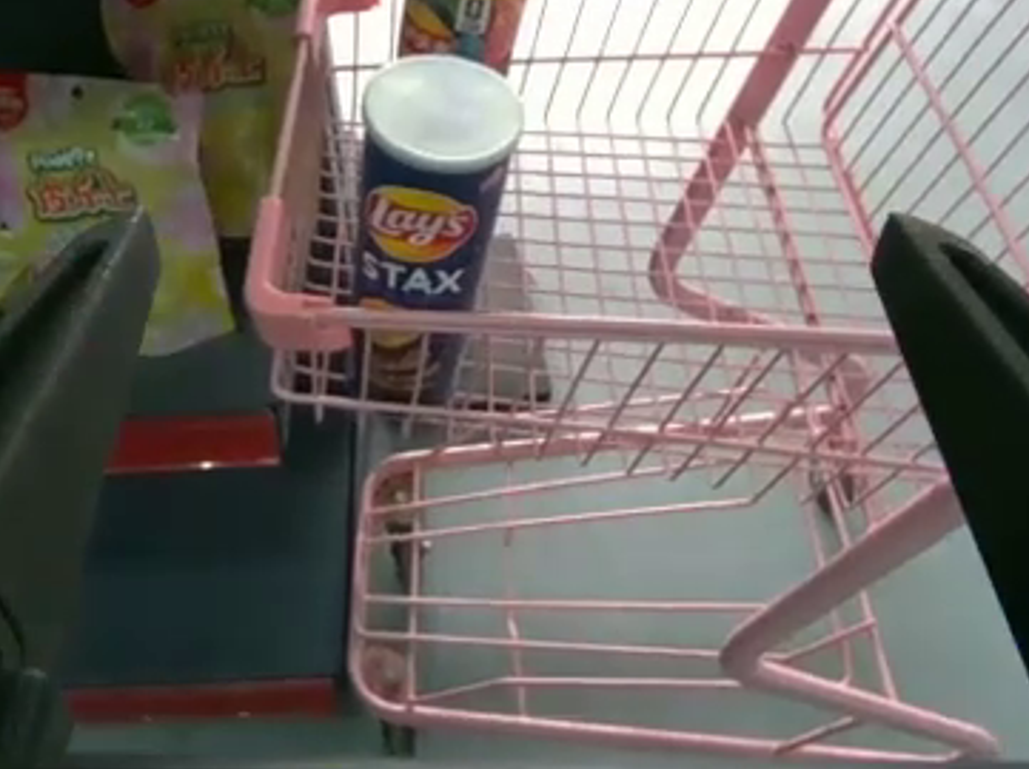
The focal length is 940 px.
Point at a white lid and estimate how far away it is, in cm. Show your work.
Location: (440, 106)
Edge pixels: (366, 113), (520, 113)
Span in the image = 520 - 366 = 154 px
Actual span ≈ 6.5 cm
Distance = focal length · actual span / span in the image = 940 · 6.5 / 154 = 39.7 cm
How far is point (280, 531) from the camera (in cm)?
100.8
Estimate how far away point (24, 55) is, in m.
0.772
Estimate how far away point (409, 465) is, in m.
1.059
